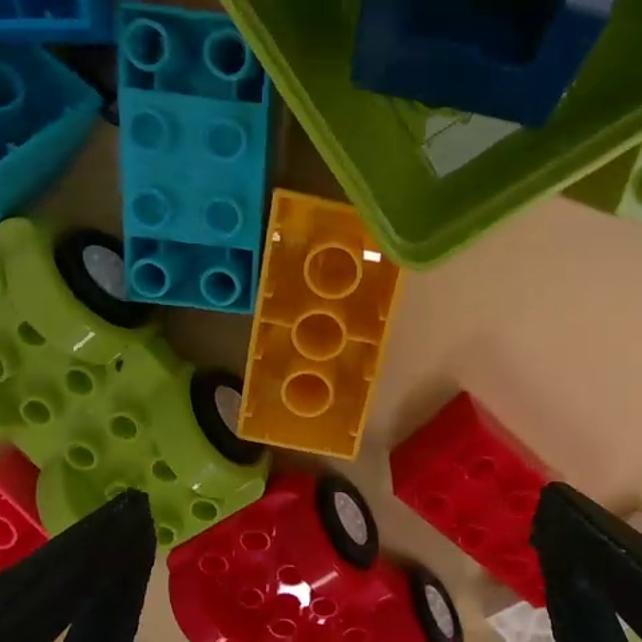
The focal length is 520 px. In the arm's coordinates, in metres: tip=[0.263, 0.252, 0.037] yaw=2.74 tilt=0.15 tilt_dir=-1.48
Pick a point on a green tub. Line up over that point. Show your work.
Green tub: at (424, 228)
Going straight down, the gripper lands at: (355, 408)
Offset right in the picture ≈ 0.014 m
Offset up in the picture ≈ 0.048 m
Picture right, in the arm's axes = (cos(yaw), sin(yaw)) = (cos(2.74), sin(2.74)) = (-0.920, 0.391)
Picture up, in the arm's axes = (-sin(yaw), cos(yaw)) = (-0.391, -0.920)
Move = offset right * picture right + offset up * picture up = 0.014 * (-0.920, 0.391) + 0.048 * (-0.391, -0.920) = (-0.032, -0.039) m
Goal = tip + move = (0.263, 0.252) + (-0.032, -0.039) = (0.231, 0.213) m
Length of the move = sqrt((-0.032)^2 + (-0.039)^2) = 0.050 m
Already lined up (within 0.02 m)? 0.050 >= 0.02, so no
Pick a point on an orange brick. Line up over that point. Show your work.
Orange brick: at (318, 325)
Going straight down, the gripper lands at: (355, 408)
Offset right in the picture ≈ -0.010 m
Offset up in the picture ≈ 0.021 m
Picture right, in the arm's axes = (cos(yaw), sin(yaw)) = (cos(2.74), sin(2.74)) = (-0.920, 0.391)
Picture up, in the arm's axes = (-sin(yaw), cos(yaw)) = (-0.391, -0.920)
Move = offset right * picture right + offset up * picture up = -0.010 * (-0.920, 0.391) + 0.021 * (-0.391, -0.920) = (0.001, -0.023) m
Goal = tip + move = (0.263, 0.252) + (0.001, -0.023) = (0.264, 0.229) m
Length of the move = sqrt(0.001^2 + (-0.023)^2) = 0.023 m
Already lined up (within 0.02 m)? 0.023 >= 0.02, so no
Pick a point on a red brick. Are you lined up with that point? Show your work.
Red brick: at (472, 492)
Going straight down, the gripper lands at: (355, 408)
Offset right in the picture ≈ 0.034 m
Offset up in the picture ≈ -0.030 m
Picture right, in the arm's axes = (cos(yaw), sin(yaw)) = (cos(2.74), sin(2.74)) = (-0.920, 0.391)
Picture up, in the arm's axes = (-sin(yaw), cos(yaw)) = (-0.391, -0.920)
Move = offset right * picture right + offset up * picture up = 0.034 * (-0.920, 0.391) + (-0.030) * (-0.391, -0.920) = (-0.020, 0.041) m
Goal = tip + move = (0.263, 0.252) + (-0.020, 0.041) = (0.243, 0.293) m
Length of the move = sqrt((-0.020)^2 + 0.041^2) = 0.046 m
Lined up (within 0.02 m)? 0.046 >= 0.02, so no
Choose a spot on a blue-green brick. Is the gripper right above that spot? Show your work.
Blue-green brick: at (193, 161)
Going straight down, the gripper lands at: (355, 408)
Offset right in the picture ≈ -0.036 m
Offset up in the picture ≈ 0.061 m
Picture right, in the arm's axes = (cos(yaw), sin(yaw)) = (cos(2.74), sin(2.74)) = (-0.920, 0.391)
Picture up, in the arm's axes = (-sin(yaw), cos(yaw)) = (-0.391, -0.920)
Move = offset right * picture right + offset up * picture up = -0.036 * (-0.920, 0.391) + 0.061 * (-0.391, -0.920) = (0.009, -0.070) m
Goal = tip + move = (0.263, 0.252) + (0.009, -0.070) = (0.272, 0.182) m
Length of the move = sqrt(0.009^2 + (-0.070)^2) = 0.071 m
Lined up (within 0.02 m)? 0.071 >= 0.02, so no
